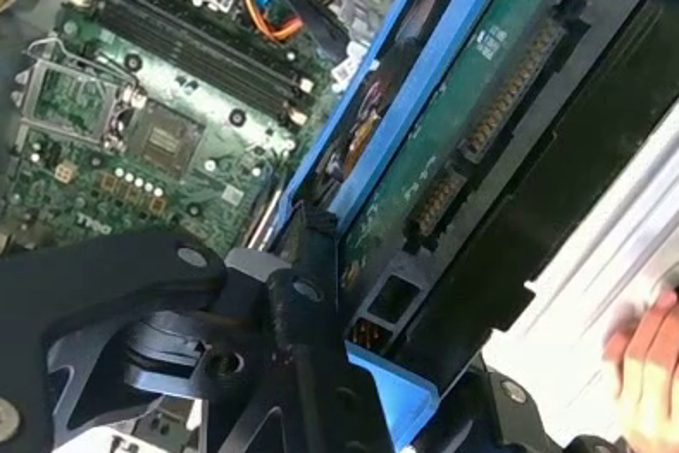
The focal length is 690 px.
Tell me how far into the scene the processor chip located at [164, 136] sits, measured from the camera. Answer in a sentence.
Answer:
From the lens, the processor chip located at [164, 136] is about 0.464 m away.
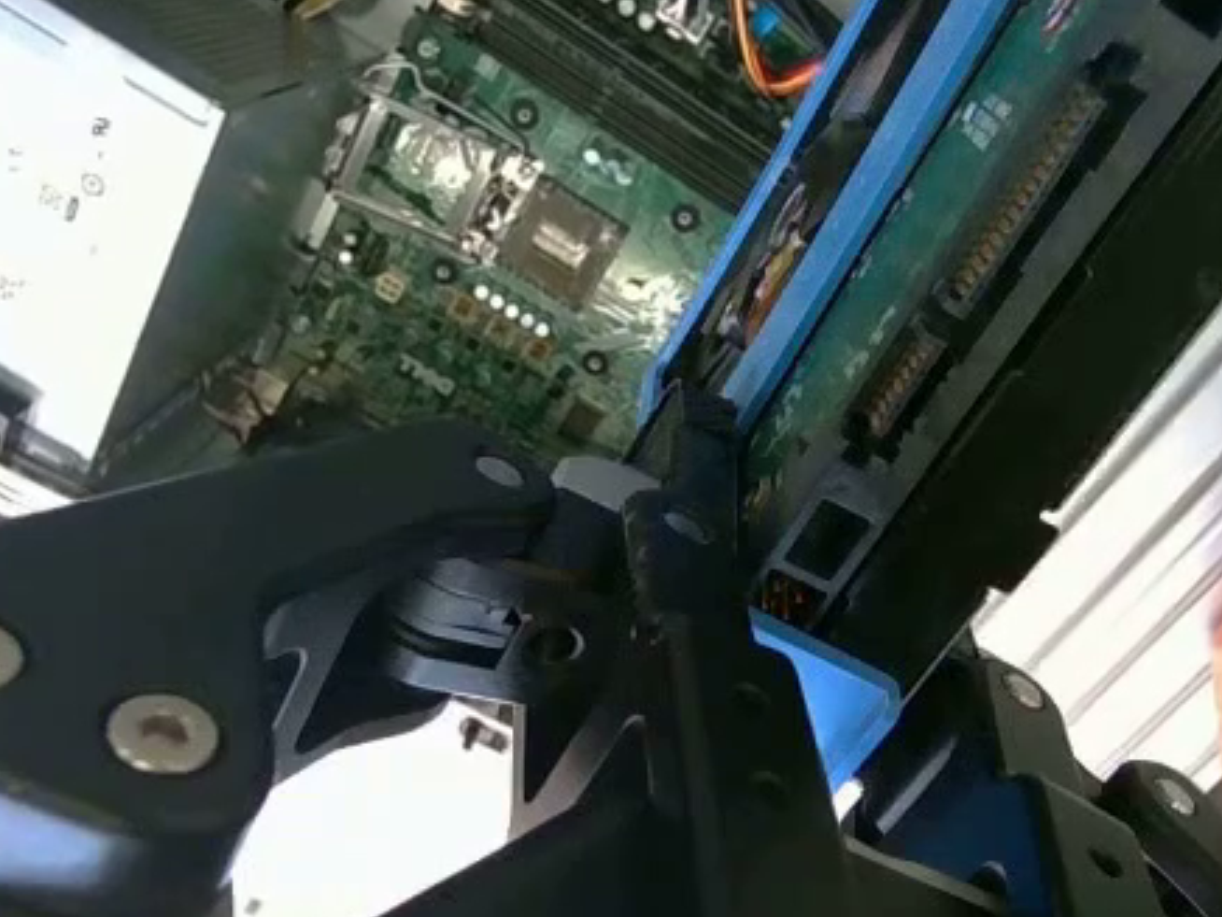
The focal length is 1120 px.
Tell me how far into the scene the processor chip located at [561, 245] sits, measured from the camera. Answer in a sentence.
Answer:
From the lens, the processor chip located at [561, 245] is about 0.464 m away.
